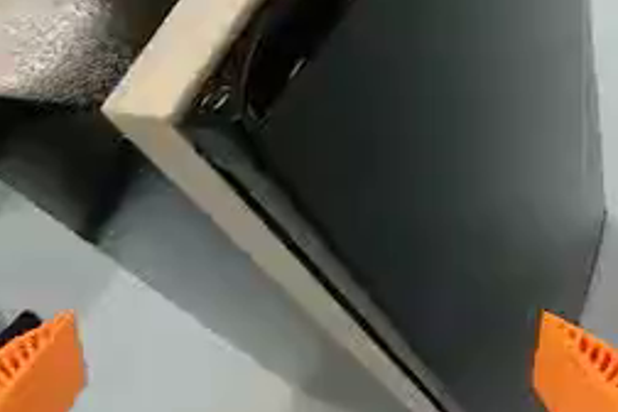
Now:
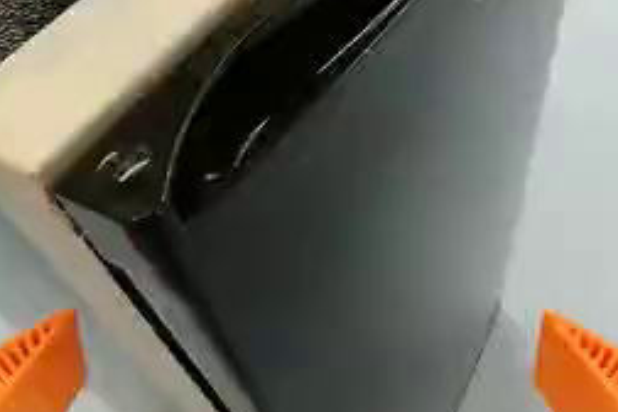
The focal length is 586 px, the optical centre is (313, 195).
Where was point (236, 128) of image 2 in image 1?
[282, 62]
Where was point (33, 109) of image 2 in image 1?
[159, 82]
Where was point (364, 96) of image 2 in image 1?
[371, 26]
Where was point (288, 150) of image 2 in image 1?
[319, 70]
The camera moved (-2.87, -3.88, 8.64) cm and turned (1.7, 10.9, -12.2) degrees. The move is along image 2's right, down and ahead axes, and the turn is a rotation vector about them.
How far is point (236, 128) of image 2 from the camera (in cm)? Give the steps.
Match in image 1: (282, 62)
Lens distortion: small
Without the rotation = (282, 62) rotated by (-1.7, -10.9, 12.2) degrees = (197, 62)
Parallax in y = 62 − 128 = -66 px
Pixels from centre = 62 − 195 = -133 px
Depth = (focal length × move down − pixels from centre × move ahead) ÷ parallax = (586 × (-3.88) − (-133) × 8.64) ÷ (-66) = (-2273.68 − (-1149.12)) ÷ (-66) = -1124.56 ÷ (-66) = 17.0 cm
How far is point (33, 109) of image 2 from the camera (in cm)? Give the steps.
Match in image 1: (159, 82)
Lens distortion: small
Without the rotation = (159, 82) rotated by (-1.7, -10.9, 12.2) degrees = (62, 49)
Parallax in y = 49 − 109 = -60 px
Pixels from centre = 49 − 195 = -146 px
Depth = (focal length × move down − pixels from centre × move ahead) ÷ parallax = (586 × (-3.88) − (-146) × 8.64) ÷ (-60) = (-2273.68 − (-1261.44)) ÷ (-60) = -1012.24 ÷ (-60) = 16.9 cm
